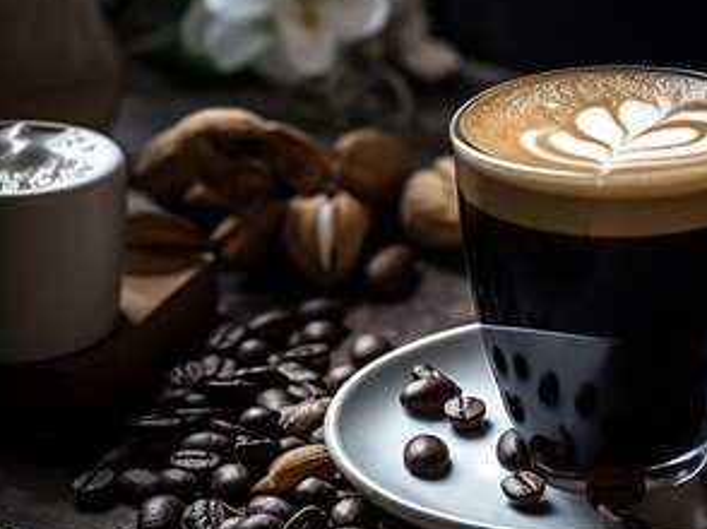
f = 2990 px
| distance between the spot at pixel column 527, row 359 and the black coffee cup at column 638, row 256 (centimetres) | 4.4 |
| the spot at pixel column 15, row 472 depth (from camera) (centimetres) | 75.4 |
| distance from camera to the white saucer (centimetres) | 68.9 |
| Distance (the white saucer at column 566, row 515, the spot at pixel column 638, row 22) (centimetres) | 50.9 |
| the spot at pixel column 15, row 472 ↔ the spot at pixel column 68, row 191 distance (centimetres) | 7.3 |
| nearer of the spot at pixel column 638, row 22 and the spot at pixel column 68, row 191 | spot at pixel column 68, row 191 |
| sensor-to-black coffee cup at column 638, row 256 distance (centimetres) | 67.8 |
